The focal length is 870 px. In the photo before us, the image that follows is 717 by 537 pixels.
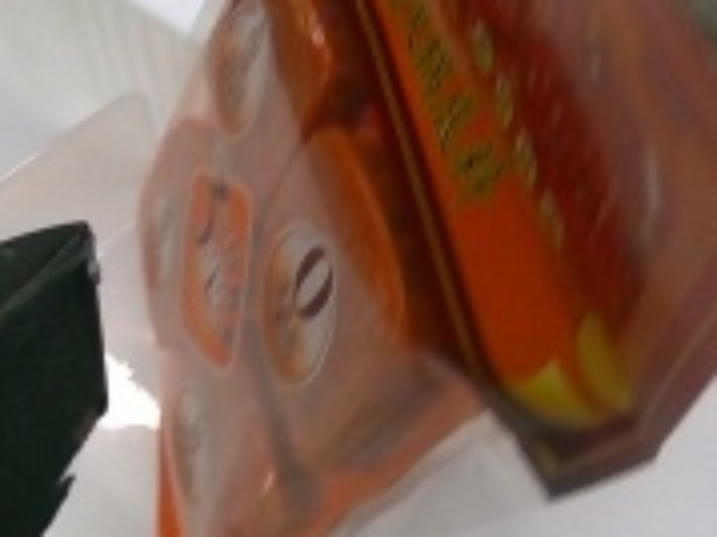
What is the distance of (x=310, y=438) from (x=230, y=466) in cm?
4.2

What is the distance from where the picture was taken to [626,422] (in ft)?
0.402

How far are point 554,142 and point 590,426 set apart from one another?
4.2 cm

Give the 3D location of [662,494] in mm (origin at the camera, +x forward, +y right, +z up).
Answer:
(294, 103, -76)

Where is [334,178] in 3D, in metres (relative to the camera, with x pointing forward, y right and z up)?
(0.178, -0.005, 0.019)

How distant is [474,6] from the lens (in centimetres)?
14.9

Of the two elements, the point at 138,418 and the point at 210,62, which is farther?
the point at 138,418

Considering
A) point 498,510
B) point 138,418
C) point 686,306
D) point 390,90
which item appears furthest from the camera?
point 138,418

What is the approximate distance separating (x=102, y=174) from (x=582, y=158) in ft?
0.787

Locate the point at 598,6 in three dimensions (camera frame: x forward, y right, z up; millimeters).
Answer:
(115, 33, 36)

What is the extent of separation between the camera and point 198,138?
0.816ft

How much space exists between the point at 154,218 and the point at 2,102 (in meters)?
0.110

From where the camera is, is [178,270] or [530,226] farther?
[178,270]

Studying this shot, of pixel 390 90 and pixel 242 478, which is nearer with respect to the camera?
pixel 390 90

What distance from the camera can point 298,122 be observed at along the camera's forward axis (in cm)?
19.4

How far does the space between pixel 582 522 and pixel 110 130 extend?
0.212 meters

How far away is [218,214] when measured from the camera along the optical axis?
0.752 feet

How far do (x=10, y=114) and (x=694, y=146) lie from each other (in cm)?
31.2

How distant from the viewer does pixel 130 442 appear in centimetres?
30.9

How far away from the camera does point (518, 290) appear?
0.138 metres

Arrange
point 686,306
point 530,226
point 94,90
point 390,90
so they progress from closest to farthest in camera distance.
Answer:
1. point 686,306
2. point 530,226
3. point 390,90
4. point 94,90

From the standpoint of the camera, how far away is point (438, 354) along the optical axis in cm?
14.9

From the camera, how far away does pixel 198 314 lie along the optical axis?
242 millimetres
